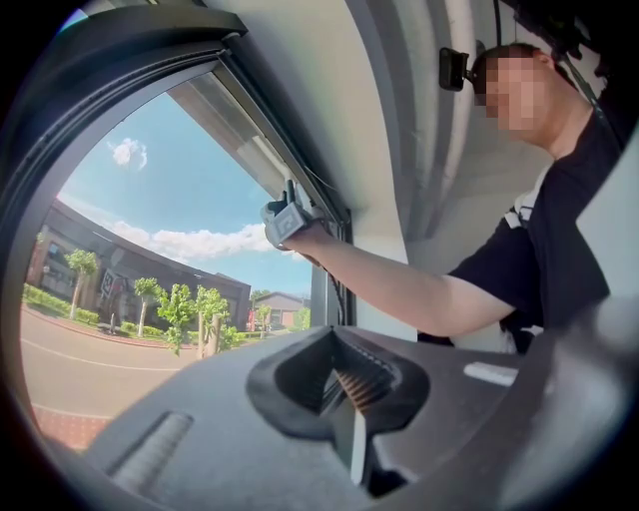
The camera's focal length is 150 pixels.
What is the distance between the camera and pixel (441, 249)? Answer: around 140.7 cm
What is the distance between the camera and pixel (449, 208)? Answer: around 142.2 cm
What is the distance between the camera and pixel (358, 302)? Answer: around 61.2 cm
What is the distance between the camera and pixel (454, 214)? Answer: around 142.2 cm
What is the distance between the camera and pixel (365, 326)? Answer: around 56.1 cm
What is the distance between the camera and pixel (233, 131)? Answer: around 32.2 cm
